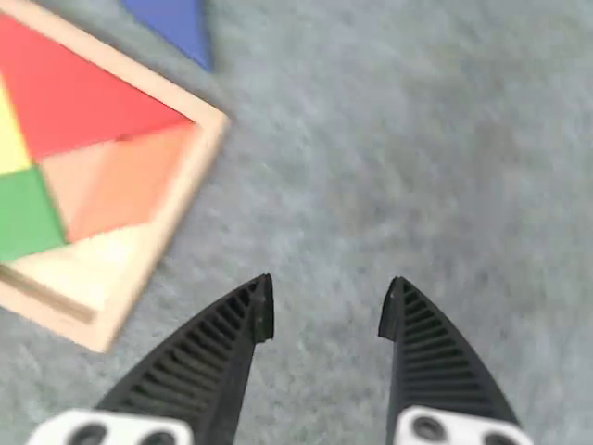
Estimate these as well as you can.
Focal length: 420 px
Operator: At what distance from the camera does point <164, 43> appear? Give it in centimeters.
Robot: 18.8 cm.
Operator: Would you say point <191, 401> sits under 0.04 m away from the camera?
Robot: Nope.
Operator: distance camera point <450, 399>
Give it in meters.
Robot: 0.082 m.
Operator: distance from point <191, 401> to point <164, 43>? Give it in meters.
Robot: 0.160 m.
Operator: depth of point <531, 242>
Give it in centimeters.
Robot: 21.2 cm.
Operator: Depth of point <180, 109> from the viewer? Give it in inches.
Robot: 7.2 in.
